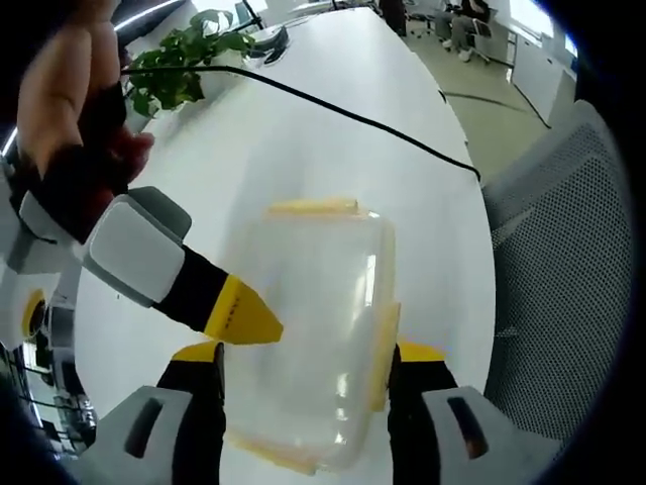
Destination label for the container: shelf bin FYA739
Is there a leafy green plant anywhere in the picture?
Yes, there is a leafy green plant near the top left.
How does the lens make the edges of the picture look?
Curved, with dark corners
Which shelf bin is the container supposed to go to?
The container should go to shelf bin FYA739.
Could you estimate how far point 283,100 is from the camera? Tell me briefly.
Maybe 33.9 cm.
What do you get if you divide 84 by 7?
Dividing 84 by 7 gives 12.
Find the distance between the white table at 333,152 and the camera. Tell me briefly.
The camera is 25.0 cm from the white table at 333,152.
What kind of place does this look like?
An office-like indoor room
